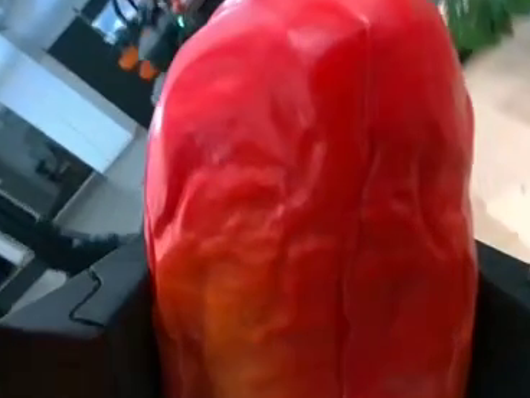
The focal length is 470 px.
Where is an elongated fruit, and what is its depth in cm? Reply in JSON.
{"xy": [307, 176], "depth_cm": 6.2}
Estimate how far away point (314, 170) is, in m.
0.06
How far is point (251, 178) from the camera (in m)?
0.07
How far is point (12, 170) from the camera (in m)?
4.62
